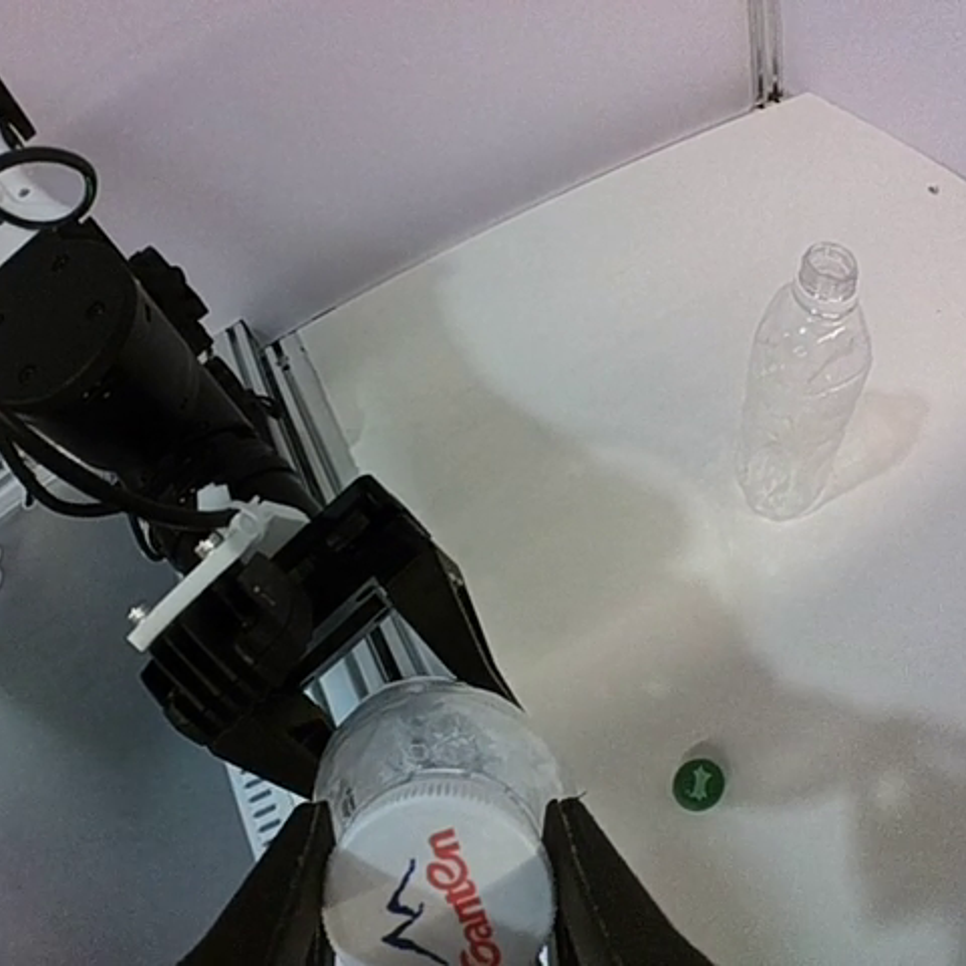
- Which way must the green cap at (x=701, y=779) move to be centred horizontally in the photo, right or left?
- left
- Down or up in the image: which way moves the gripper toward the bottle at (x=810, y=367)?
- up
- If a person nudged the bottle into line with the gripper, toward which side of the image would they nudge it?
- left
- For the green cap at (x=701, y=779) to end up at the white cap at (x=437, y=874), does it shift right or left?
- left
